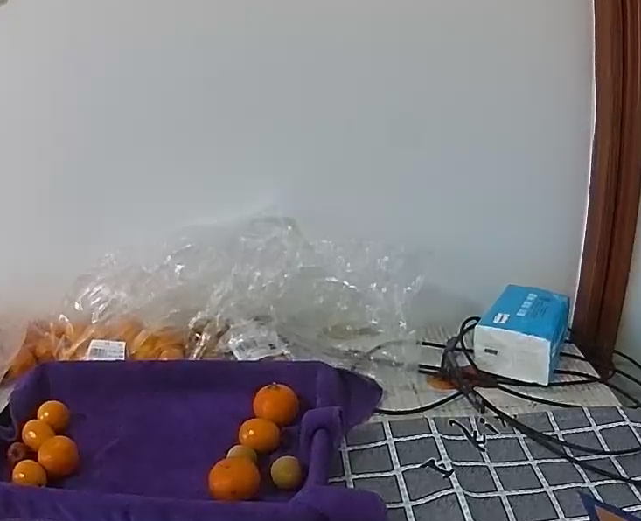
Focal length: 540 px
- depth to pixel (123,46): 58.9 cm
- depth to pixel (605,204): 63.6 cm
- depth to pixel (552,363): 53.7 cm
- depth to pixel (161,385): 53.9 cm
